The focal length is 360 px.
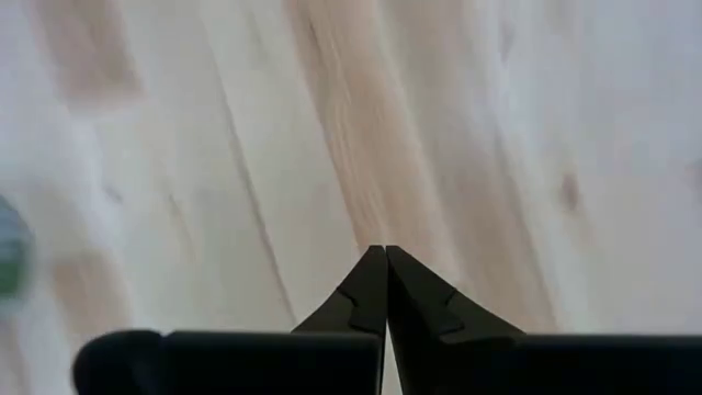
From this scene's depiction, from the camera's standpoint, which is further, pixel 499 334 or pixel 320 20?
pixel 320 20

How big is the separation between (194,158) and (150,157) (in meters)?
0.03

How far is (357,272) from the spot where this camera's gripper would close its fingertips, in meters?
0.03

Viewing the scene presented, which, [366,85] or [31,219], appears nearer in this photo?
[366,85]

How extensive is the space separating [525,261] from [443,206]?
4.7 centimetres

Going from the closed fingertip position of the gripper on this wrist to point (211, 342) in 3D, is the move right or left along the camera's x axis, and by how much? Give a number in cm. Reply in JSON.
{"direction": "left", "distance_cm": 2.4}

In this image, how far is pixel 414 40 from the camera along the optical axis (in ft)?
0.55

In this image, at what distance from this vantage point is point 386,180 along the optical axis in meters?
0.17

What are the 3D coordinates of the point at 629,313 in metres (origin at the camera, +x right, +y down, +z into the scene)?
(0.129, 0.053, 0.165)

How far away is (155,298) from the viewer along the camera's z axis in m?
0.20

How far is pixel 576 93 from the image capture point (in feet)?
0.53

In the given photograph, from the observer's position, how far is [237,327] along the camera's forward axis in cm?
19.1

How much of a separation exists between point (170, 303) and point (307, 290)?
7.8 cm

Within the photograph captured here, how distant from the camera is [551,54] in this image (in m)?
0.16

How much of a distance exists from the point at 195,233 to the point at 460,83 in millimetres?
154

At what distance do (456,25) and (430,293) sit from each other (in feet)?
0.46

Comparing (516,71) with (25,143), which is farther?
(25,143)

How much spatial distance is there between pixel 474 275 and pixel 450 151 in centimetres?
6.1

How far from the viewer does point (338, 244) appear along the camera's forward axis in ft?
0.59

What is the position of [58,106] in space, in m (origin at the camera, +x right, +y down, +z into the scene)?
(-0.162, -0.051, 0.195)

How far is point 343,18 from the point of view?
172 mm

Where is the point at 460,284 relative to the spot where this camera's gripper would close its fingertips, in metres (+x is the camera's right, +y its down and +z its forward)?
(0.042, 0.023, 0.065)

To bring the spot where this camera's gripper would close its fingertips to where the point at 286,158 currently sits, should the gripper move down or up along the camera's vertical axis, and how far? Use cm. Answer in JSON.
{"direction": "up", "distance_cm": 3.9}

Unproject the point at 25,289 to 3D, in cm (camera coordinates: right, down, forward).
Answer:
(-19.0, 5.2, 20.6)

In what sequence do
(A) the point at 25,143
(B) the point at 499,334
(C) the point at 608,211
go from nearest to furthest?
(B) the point at 499,334, (C) the point at 608,211, (A) the point at 25,143

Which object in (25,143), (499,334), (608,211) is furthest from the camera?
(25,143)

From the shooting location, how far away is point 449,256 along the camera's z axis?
0.17 metres
